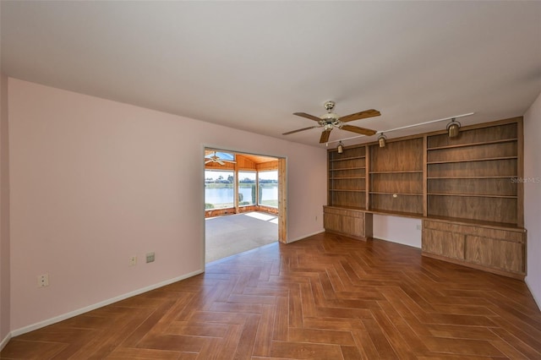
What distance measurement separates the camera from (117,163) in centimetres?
239

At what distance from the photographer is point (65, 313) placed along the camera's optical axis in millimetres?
2080

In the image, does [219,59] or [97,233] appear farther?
[97,233]

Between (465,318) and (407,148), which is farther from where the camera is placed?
(407,148)

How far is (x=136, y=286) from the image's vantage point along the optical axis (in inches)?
101

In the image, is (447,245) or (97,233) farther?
(447,245)

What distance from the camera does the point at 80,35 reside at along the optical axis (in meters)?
1.28

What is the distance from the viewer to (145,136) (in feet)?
8.55

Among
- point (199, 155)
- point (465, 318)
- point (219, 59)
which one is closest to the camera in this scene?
point (219, 59)

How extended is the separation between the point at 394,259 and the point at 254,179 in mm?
7579

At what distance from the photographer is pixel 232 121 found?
3107 mm

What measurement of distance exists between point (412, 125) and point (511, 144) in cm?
161

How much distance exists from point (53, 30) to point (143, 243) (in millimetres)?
2308

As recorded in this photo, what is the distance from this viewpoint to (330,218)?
5.38 meters

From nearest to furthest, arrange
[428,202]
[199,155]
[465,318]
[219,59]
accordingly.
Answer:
[219,59], [465,318], [199,155], [428,202]

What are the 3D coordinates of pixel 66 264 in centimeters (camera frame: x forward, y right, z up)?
(209, -222, -92)

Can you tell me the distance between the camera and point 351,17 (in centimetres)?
113

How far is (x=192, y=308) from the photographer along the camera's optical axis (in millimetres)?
2275

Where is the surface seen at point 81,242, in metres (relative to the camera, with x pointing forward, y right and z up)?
(2.18, -2.14, -0.70)

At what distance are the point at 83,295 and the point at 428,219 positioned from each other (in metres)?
5.38

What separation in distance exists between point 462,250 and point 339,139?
9.79 feet

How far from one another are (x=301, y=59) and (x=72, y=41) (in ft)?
5.38

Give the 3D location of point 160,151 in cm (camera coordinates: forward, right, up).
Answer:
(272, -156, 40)
